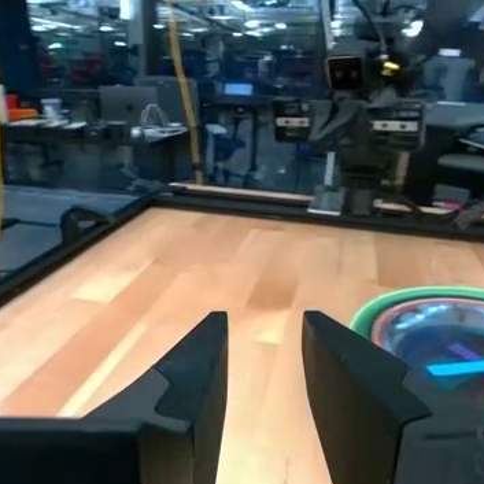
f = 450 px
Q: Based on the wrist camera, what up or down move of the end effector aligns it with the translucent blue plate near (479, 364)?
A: down by 0.14 meters
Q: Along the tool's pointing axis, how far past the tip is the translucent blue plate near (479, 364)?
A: about 0.20 meters
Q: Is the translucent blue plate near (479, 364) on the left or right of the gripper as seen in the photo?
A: right
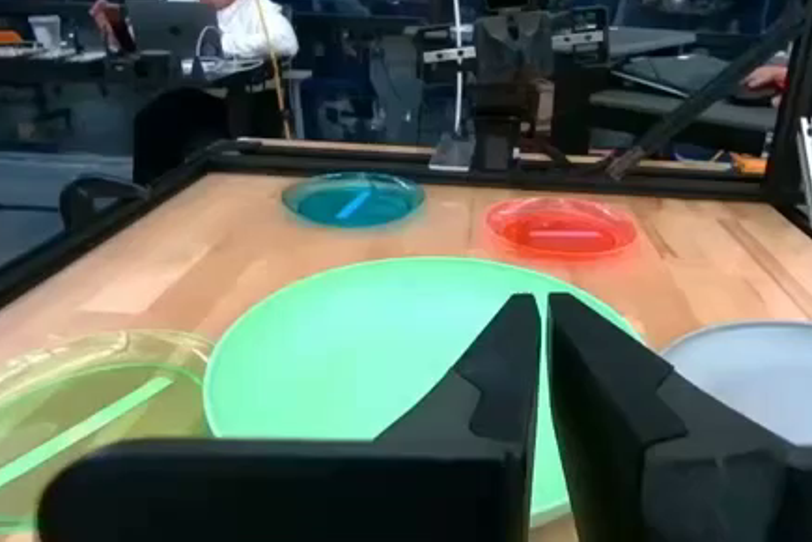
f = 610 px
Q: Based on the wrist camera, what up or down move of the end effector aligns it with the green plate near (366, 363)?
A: down by 0.18 meters
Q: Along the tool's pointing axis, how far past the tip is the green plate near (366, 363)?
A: about 0.25 meters
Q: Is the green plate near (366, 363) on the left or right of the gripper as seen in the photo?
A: left
